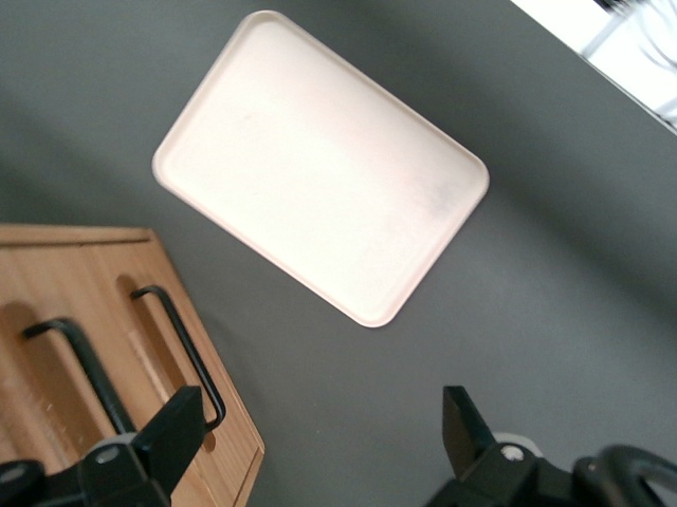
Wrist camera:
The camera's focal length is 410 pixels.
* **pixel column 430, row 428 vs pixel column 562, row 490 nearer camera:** Pixel column 562, row 490
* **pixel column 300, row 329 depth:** 55.4 centimetres
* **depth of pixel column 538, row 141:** 53.3 centimetres
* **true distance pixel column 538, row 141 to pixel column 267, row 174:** 36.1 centimetres
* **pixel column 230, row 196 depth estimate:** 54.1 centimetres
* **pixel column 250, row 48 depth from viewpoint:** 52.8 centimetres
